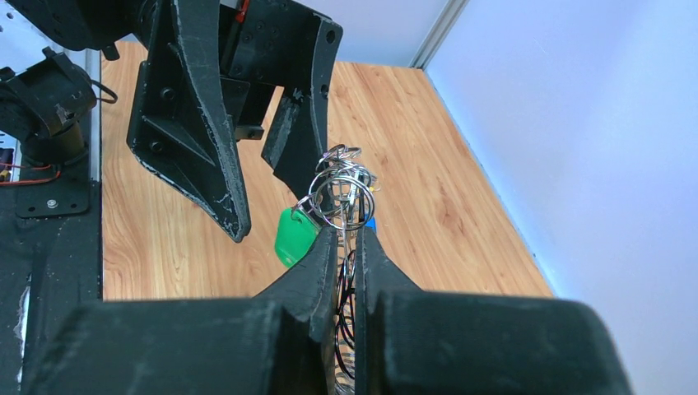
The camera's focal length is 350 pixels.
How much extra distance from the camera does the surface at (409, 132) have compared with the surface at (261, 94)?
Looks like 53.8 centimeters.

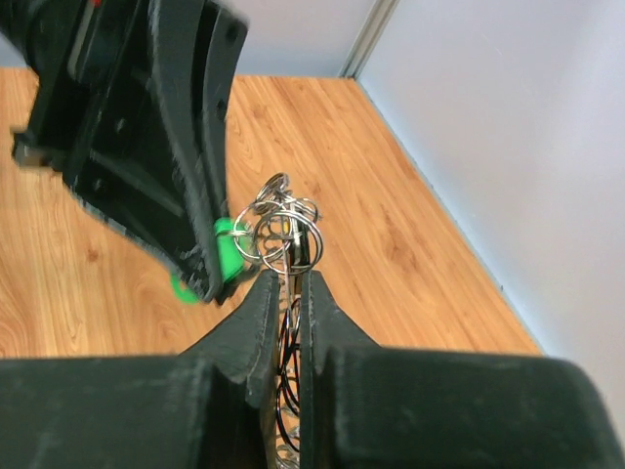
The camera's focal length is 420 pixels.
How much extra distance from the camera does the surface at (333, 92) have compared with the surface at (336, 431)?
Looks like 84.1 centimeters.

